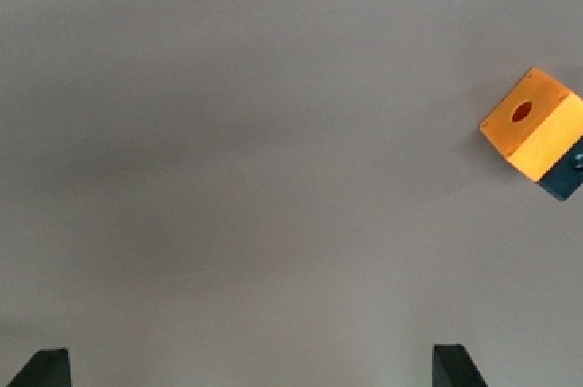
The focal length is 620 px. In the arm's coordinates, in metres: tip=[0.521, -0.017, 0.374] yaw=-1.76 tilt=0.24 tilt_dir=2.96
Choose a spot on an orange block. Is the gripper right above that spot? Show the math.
Orange block: pixel (547, 135)
Spot straight below the gripper: (274, 46)
Gap right in the image ≈ 0.208 m
Gap up in the image ≈ -0.056 m
Image right, in the arm's axes = (cos(yaw), sin(yaw)) = (cos(-1.76), sin(-1.76)) = (-0.188, -0.982)
Image up, in the arm's axes = (-sin(yaw), cos(yaw)) = (0.982, -0.188)
Move = gap right · image right + gap up · image up = 0.208 · (-0.188, -0.982) + (-0.056) · (0.982, -0.188) = (-0.094, -0.194) m
New position = tip + move = (0.521, -0.017) + (-0.094, -0.194) = (0.427, -0.211) m
Length of the move = √((-0.094)² + (-0.194)²) = 0.216 m
Lined up (within 0.02 m)? 0.216 ≥ 0.02, so no
